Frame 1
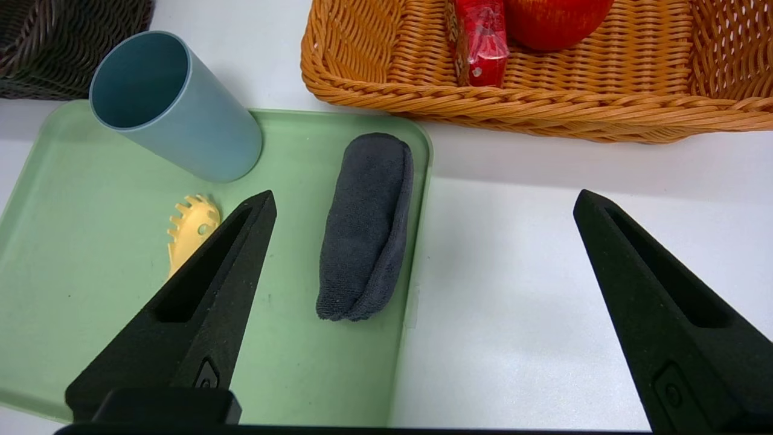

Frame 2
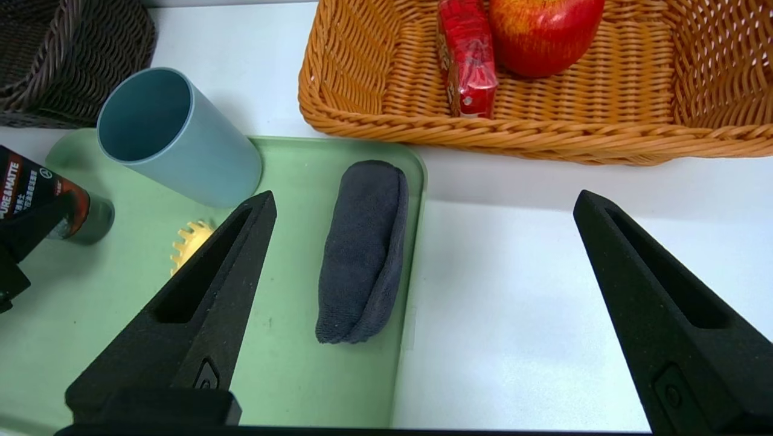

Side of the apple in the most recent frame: right.
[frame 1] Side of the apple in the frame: right.
